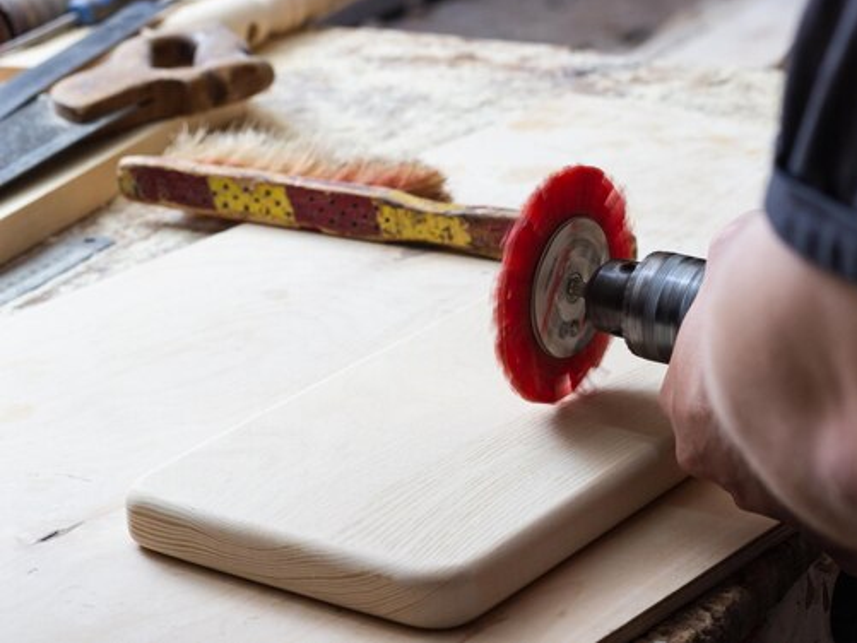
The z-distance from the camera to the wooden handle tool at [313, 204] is 52 in.
